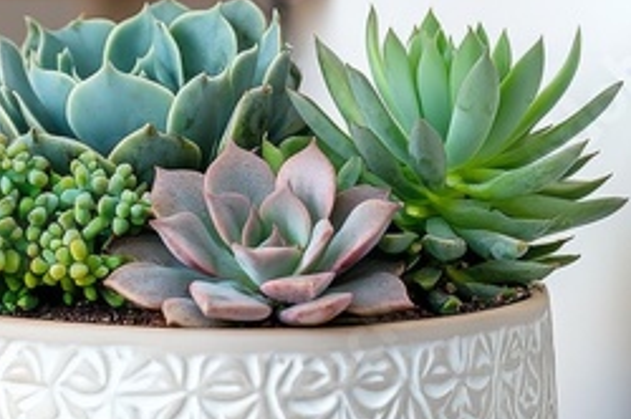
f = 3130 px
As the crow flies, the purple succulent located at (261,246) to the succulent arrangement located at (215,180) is 22mm.
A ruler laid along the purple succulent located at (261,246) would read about 70mm.
